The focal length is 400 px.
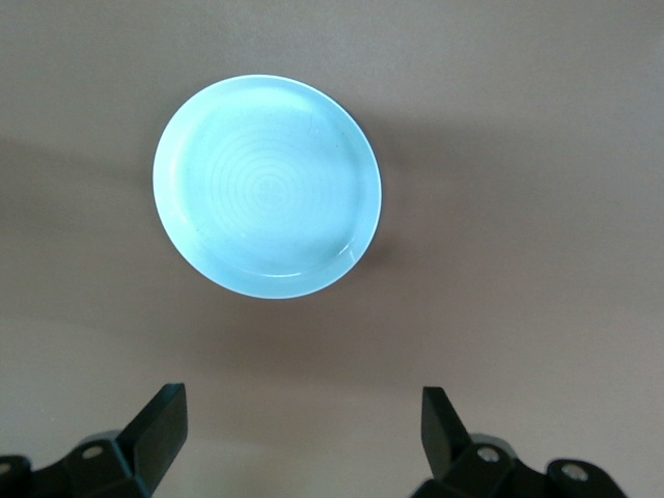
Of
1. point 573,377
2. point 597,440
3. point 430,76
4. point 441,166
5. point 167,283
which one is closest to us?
point 430,76

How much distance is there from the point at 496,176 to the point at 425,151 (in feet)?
0.21

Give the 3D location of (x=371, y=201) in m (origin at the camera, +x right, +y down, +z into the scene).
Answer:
(0.031, -0.041, 0.334)

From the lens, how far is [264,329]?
0.40 meters

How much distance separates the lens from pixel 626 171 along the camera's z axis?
0.33 metres

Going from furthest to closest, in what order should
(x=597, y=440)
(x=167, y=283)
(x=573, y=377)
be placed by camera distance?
(x=597, y=440) > (x=573, y=377) > (x=167, y=283)

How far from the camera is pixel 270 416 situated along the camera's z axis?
1.447ft

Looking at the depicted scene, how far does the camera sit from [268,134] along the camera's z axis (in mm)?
324

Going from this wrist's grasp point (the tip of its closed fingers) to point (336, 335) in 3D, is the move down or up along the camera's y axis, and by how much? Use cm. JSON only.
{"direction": "down", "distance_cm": 2.5}

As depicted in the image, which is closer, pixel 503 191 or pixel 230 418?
pixel 503 191

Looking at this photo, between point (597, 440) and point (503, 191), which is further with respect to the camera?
point (597, 440)

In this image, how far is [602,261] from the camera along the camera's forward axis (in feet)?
1.18

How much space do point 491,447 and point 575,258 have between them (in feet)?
1.02

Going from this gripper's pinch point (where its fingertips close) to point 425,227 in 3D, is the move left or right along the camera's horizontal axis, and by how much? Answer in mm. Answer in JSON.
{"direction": "right", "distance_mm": 91}

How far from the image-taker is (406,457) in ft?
1.51

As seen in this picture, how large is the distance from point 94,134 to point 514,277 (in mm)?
386

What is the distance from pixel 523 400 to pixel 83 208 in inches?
18.62

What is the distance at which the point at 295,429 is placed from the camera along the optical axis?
0.45m

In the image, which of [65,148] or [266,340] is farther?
[266,340]

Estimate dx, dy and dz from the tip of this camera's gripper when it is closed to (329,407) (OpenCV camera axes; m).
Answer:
(0.005, 0.110, 0.270)

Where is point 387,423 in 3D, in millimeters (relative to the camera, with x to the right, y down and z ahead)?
(58, 191, 440)

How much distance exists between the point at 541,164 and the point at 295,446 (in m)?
0.39

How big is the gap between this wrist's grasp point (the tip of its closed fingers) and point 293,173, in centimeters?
21.4

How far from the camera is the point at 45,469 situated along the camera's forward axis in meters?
0.11

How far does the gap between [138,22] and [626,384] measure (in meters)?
0.56

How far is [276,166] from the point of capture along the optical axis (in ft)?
1.10

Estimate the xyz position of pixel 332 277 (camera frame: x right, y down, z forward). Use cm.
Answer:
(-0.2, 2.4, 36.0)
